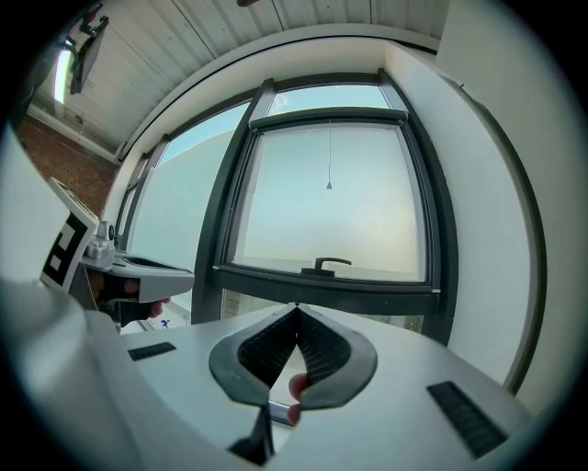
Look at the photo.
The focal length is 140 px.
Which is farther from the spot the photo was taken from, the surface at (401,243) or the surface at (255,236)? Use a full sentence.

For the surface at (401,243) versus the surface at (255,236), the deeper object is the surface at (255,236).

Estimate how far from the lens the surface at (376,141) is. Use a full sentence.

As far as I can tell, the surface at (376,141) is 55.4 cm from the camera.

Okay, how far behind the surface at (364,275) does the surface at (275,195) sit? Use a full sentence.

Along the optical axis, the surface at (275,195) lies beyond the surface at (364,275) by 15.9 cm.

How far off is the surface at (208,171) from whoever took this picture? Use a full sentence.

As far as I can tell, the surface at (208,171) is 74.2 cm from the camera.

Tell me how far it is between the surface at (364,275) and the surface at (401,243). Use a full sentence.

Going straight from the surface at (364,275) to the surface at (401,243) covers 18.9 cm.

